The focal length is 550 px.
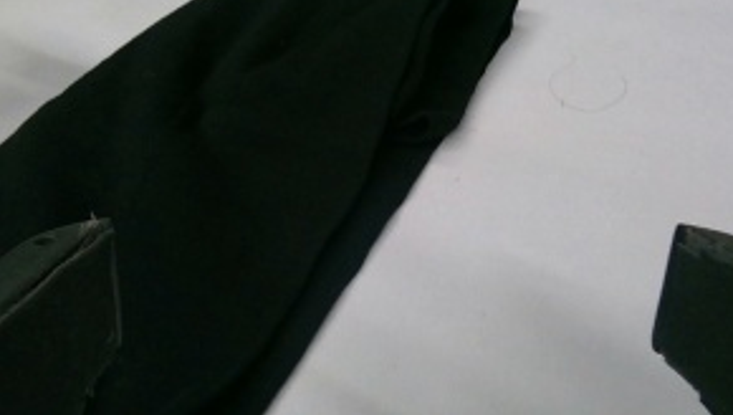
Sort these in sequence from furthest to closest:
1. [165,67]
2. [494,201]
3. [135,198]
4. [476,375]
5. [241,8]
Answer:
[241,8] → [165,67] → [135,198] → [494,201] → [476,375]

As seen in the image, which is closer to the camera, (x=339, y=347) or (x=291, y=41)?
(x=339, y=347)

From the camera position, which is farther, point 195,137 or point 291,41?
point 291,41

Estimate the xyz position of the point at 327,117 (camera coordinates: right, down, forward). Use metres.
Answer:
(-0.018, -0.041, 0.253)

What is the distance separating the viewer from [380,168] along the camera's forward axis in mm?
230

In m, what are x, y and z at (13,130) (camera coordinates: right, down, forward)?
(-0.203, -0.044, 0.301)

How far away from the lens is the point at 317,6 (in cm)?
31.6

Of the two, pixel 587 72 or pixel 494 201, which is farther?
pixel 587 72

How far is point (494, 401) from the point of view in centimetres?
16.5

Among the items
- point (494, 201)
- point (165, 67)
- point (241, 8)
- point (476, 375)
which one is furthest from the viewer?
point (241, 8)

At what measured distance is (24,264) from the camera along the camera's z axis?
0.071 metres

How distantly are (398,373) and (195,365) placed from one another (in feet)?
0.222

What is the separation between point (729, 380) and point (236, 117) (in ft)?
0.742

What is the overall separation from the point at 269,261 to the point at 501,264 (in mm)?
84

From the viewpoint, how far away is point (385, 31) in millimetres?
262

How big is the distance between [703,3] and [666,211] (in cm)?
13.1

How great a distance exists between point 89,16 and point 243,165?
0.227 metres

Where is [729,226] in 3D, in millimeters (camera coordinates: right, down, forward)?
(119, 6, 189)

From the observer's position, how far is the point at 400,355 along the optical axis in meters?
0.179

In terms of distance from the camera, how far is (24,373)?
0.062 m

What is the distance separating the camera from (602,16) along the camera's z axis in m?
0.274

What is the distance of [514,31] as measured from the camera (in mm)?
277

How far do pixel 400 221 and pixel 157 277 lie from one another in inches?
3.80
